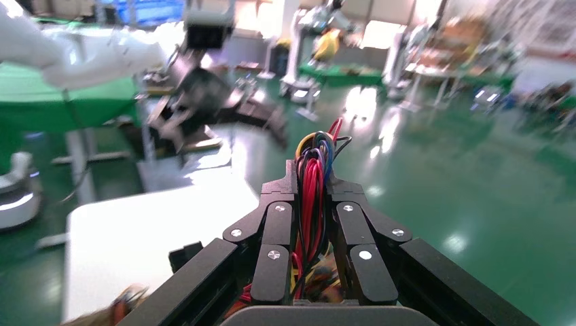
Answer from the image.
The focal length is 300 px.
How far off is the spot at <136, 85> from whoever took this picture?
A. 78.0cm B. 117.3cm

B

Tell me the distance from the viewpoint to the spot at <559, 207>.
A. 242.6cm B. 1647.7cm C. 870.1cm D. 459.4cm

A

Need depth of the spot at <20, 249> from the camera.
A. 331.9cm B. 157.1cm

B

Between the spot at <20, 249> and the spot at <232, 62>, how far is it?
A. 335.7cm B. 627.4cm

A

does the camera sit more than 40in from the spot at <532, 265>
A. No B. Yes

B

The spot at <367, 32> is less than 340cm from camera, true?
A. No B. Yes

A

